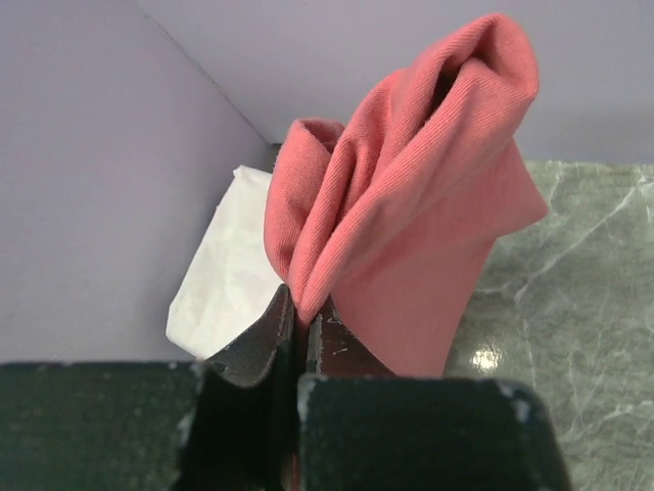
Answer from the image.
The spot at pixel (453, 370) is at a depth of 41.8 centimetres.
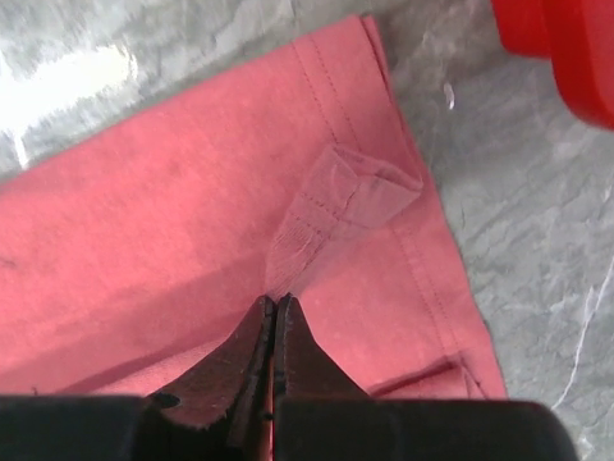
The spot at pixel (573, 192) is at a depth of 20.3 centimetres.
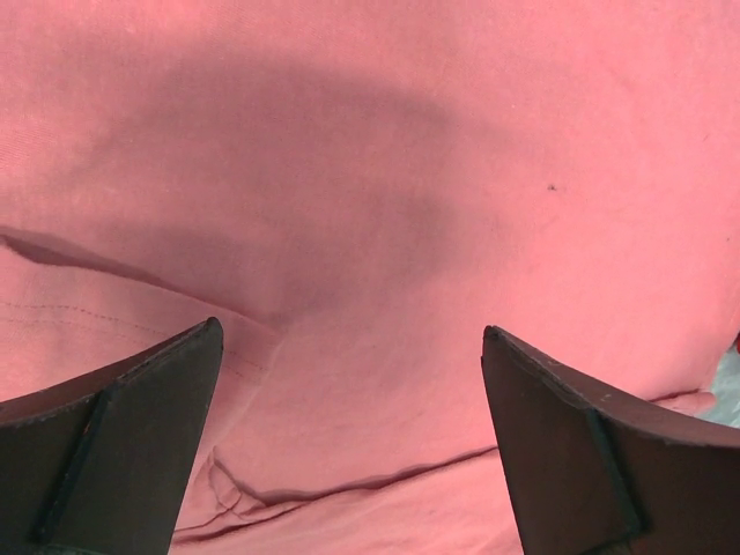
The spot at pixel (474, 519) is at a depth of 30.6 centimetres.
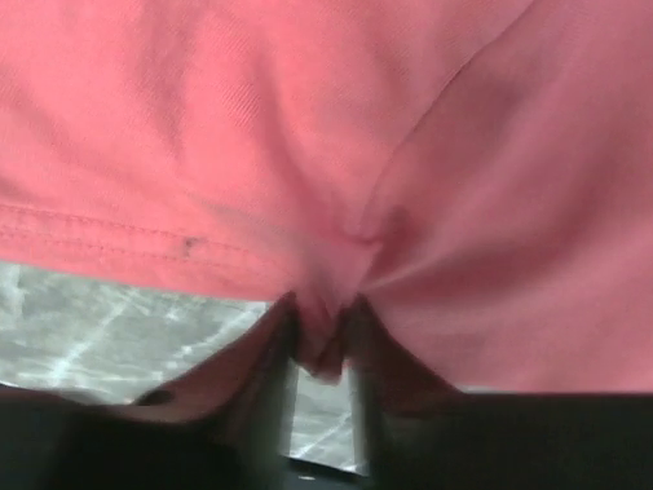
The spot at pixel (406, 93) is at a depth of 11.4 centimetres.
